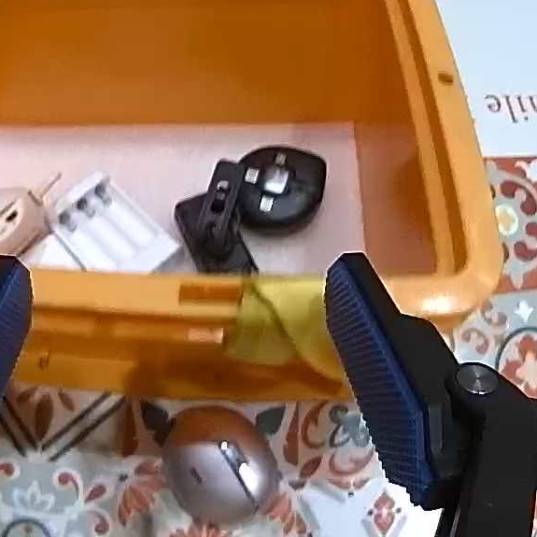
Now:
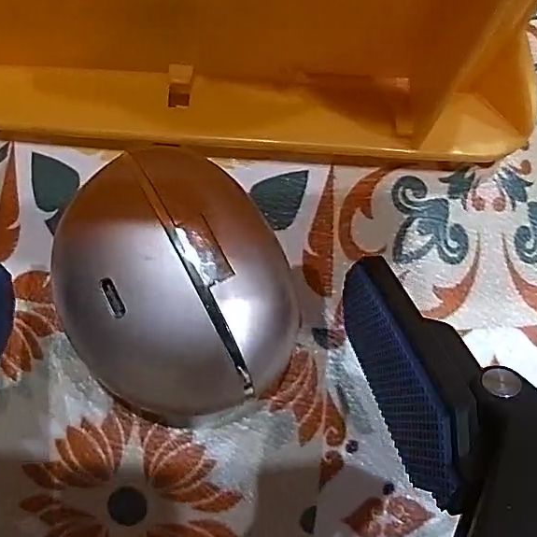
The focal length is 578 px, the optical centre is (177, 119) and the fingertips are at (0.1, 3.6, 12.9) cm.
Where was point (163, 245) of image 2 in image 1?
[216, 452]
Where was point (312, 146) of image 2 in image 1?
[287, 397]
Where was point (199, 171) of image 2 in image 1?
[231, 417]
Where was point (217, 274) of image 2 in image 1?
[240, 462]
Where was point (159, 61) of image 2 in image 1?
[208, 360]
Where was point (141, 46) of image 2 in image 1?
[199, 352]
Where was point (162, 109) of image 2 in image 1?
[210, 383]
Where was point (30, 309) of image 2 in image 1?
[147, 479]
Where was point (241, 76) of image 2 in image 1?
[251, 364]
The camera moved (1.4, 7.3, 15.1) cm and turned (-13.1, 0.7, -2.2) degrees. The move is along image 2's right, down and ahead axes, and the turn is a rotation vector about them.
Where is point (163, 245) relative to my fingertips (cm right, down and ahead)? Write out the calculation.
In image 1: (216, 452)
Lens distortion: too large to triangulate
Depth ≈ 11.8 cm
Right of the camera = (x − centre x) × depth ÷ focal length = (163 − 177) × 11.8 ÷ 578 = -0.3 cm
Down from the camera = (y − centre y) × depth ÷ focal length = (245 − 119) × 11.8 ÷ 578 = 2.6 cm
From the fingertips = (right, down, depth) − fingertips = (-0.3, 2.6, 11.8) − (0.1, 3.6, 12.9) = (-0.4, -1.0, -1.1) cm
Is that point where the fingertips would close? maybe
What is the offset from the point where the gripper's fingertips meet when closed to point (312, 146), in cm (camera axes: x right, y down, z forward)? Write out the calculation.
In image 1: (287, 397)
Lens distortion: too large to triangulate
Depth ≈ 14.1 cm
Right of the camera = (x − centre x) × depth ÷ focal length = (312 − 177) × 14.1 ÷ 578 = 3.3 cm
Down from the camera = (y − centre y) × depth ÷ focal length = (146 − 119) × 14.1 ÷ 578 = 0.7 cm
From the fingertips = (right, down, depth) − fingertips = (3.3, 0.7, 14.1) − (0.1, 3.6, 12.9) = (3.2, -2.9, 1.2) cm
Is that point where the fingertips would close? no
